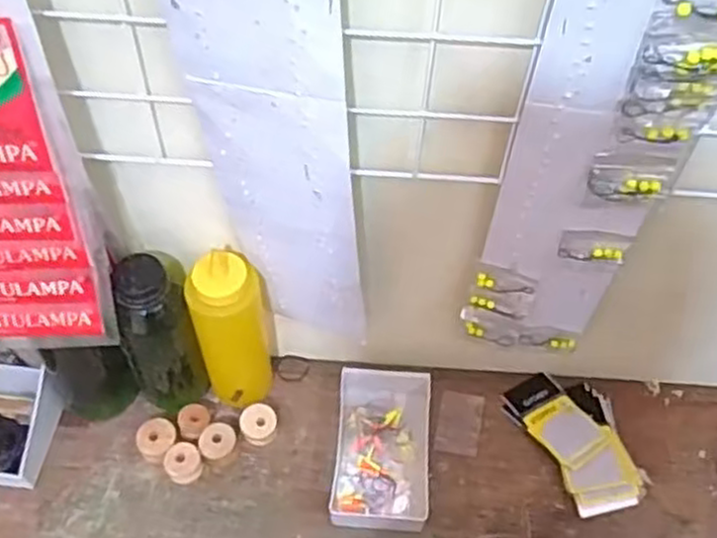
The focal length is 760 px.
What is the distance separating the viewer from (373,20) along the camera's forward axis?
16.95 inches

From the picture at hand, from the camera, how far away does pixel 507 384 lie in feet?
2.46

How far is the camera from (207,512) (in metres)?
0.67

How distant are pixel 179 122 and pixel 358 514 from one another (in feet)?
1.19

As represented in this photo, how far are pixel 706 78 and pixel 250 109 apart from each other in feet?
0.84

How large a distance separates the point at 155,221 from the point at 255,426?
0.21 metres

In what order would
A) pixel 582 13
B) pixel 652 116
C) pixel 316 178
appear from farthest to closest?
pixel 316 178, pixel 652 116, pixel 582 13

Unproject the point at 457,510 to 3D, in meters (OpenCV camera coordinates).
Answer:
(0.087, 0.214, 0.673)

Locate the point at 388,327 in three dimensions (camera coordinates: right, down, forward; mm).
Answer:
(28, 55, 707)

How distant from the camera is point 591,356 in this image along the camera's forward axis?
0.73 metres

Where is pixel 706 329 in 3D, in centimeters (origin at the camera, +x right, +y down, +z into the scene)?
(30.9, 5.4, 67.8)

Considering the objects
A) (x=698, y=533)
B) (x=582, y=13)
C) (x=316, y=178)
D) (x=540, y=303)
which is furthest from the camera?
(x=698, y=533)

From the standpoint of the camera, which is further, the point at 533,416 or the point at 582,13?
the point at 533,416

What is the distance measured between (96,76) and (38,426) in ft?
1.13

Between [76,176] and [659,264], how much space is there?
1.449 ft

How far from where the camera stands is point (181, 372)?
2.266 feet

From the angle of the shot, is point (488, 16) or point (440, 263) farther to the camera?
point (440, 263)

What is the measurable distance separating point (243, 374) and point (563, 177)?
14.06 inches

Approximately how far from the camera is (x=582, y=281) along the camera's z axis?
1.884 feet

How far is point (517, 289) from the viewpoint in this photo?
59.5 cm

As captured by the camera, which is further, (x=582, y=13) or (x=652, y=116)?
(x=652, y=116)

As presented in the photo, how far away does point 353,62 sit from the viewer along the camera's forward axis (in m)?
0.46

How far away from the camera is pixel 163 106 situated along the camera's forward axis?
500 mm
